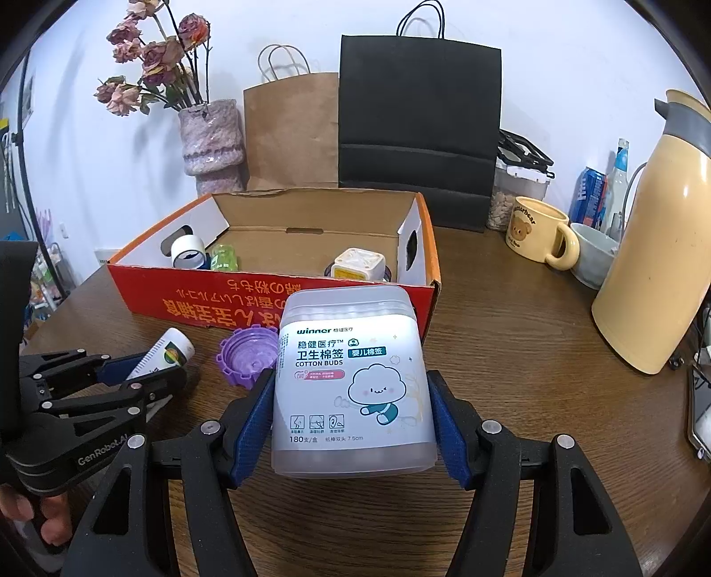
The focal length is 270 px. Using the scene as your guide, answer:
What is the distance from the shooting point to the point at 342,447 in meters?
0.082

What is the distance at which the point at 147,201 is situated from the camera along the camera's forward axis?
62.8 cm

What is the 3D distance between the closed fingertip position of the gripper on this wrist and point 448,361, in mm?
108

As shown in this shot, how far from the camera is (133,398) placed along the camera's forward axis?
10.7 cm

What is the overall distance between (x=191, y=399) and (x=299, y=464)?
139mm

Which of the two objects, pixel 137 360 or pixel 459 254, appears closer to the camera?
pixel 137 360

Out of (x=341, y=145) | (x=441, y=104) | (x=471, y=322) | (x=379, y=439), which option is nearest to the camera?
(x=379, y=439)

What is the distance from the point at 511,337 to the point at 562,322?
84mm

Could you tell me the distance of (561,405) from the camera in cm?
15.9

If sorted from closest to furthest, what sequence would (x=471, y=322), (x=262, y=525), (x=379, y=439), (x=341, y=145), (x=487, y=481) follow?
(x=487, y=481), (x=379, y=439), (x=262, y=525), (x=471, y=322), (x=341, y=145)

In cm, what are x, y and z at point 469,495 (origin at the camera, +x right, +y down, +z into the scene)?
(7.0, 11.5, 12.0)

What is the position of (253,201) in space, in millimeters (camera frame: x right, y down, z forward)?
(-151, -153, 380)

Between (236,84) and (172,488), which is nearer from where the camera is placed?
(172,488)

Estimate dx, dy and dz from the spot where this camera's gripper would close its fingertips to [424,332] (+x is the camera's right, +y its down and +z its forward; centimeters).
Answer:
(5.1, -1.4, 6.0)

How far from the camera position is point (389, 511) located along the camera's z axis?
0.385 feet

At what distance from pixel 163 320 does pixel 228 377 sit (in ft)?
0.458

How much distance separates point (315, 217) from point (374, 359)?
1.050 feet

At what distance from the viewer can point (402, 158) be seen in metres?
0.378

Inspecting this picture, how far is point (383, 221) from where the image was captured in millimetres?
368

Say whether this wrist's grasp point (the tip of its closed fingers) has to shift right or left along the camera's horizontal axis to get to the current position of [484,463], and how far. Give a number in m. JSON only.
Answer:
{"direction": "right", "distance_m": 0.037}

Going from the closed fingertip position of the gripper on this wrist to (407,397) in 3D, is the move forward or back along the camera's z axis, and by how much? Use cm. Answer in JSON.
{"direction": "back", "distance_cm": 3.6}

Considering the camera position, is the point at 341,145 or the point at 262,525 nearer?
the point at 262,525

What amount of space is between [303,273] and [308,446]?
0.787ft

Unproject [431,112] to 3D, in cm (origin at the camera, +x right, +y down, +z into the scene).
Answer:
(11.9, -28.2, 32.5)

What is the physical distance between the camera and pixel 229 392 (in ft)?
0.589

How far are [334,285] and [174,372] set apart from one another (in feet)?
0.413

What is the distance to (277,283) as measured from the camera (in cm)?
17.8
